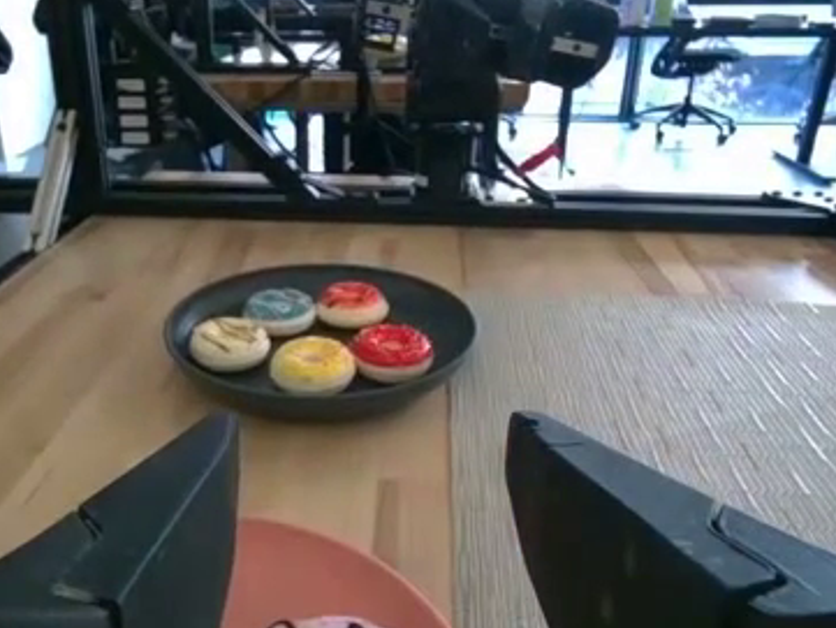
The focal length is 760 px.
**Robot, how far forward along the approach axis is the black plate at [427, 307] from your fingertips?
a. 15 in b. 31 in**
a

**tool tip to the yellow donut at [313, 367], distance please
a. 8 in b. 4 in c. 13 in d. 6 in**
c

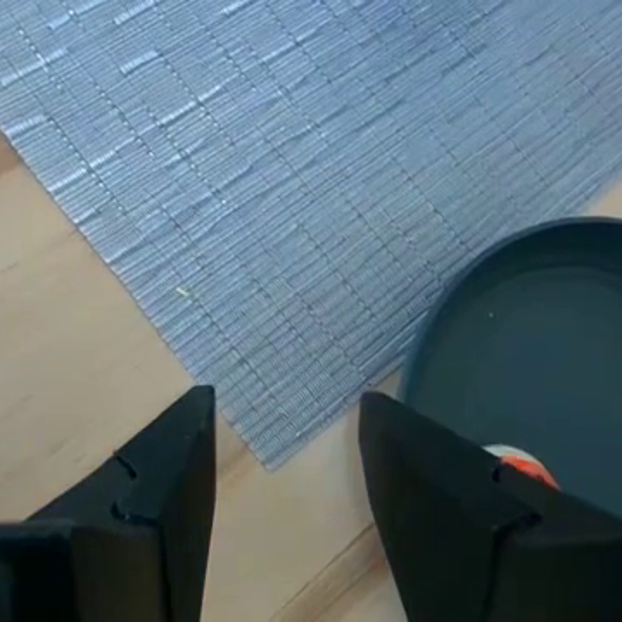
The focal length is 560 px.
**Robot, how far forward along the approach axis is the black plate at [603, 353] from your fingertips?
a. 5 in b. 3 in**
a

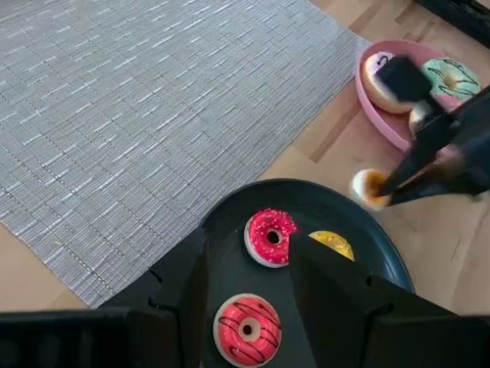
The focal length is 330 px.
**Robot, how far forward along the approach axis is the black plate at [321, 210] from your fingertips?
a. 8 in b. 17 in**
a

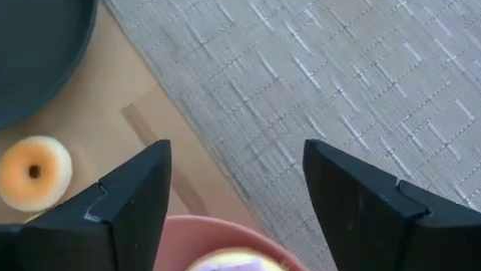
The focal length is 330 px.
**Robot, how far forward along the approach axis is the yellow donut at [233, 265] from your fingertips?
a. 2 in b. 1 in**
a

